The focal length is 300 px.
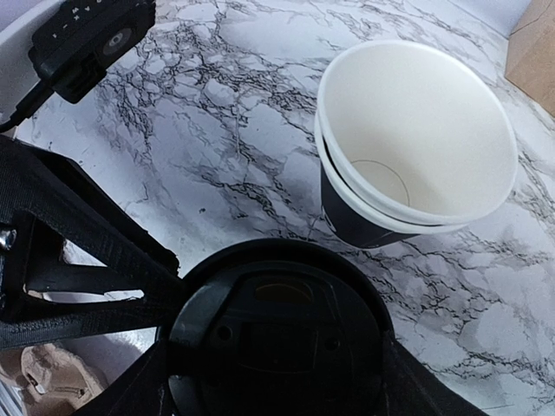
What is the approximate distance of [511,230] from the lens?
0.207 meters

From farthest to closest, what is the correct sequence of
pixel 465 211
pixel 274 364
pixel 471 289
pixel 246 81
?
pixel 246 81, pixel 471 289, pixel 465 211, pixel 274 364

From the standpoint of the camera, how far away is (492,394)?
166mm

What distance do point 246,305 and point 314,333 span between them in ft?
0.075

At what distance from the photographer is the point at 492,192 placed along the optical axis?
0.096m

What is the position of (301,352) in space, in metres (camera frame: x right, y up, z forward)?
(0.009, -0.045, 0.084)

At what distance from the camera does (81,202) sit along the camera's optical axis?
0.078m

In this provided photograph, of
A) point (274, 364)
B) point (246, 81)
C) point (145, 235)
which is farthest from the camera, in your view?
point (246, 81)

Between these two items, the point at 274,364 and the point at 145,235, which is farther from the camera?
the point at 145,235

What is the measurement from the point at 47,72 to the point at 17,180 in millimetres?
44

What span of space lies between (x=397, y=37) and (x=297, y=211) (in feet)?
0.770

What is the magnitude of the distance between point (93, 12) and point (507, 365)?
1.137 ft

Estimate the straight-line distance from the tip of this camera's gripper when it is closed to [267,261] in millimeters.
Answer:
34

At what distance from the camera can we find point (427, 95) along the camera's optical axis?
0.428 feet

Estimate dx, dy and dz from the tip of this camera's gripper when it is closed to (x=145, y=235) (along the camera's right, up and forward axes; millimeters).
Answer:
(-60, 38, 38)

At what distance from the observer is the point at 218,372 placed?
0.083 m

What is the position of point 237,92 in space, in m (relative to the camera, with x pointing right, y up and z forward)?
(-0.031, 0.105, 0.264)

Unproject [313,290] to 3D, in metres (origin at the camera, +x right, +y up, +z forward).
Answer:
(0.013, -0.026, 0.090)

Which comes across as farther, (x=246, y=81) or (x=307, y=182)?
(x=246, y=81)

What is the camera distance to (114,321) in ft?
0.275

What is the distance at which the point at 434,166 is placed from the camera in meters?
0.159

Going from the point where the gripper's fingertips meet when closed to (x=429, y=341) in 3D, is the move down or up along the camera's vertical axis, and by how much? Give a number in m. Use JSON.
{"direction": "down", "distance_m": 0.050}

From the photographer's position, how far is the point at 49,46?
74 millimetres

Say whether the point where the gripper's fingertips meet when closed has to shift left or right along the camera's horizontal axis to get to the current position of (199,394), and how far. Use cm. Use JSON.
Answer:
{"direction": "left", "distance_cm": 2.3}

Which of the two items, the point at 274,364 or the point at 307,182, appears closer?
the point at 274,364

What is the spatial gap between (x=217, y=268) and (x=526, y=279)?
0.266 m

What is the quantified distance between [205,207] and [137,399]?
0.177 metres
